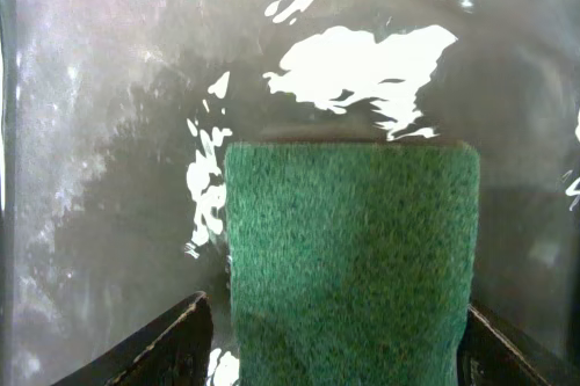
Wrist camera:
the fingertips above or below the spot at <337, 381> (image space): above
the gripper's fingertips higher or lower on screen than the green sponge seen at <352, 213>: lower
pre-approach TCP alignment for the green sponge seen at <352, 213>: right: 0.01 m / up: 0.03 m
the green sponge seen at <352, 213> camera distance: 0.08 m
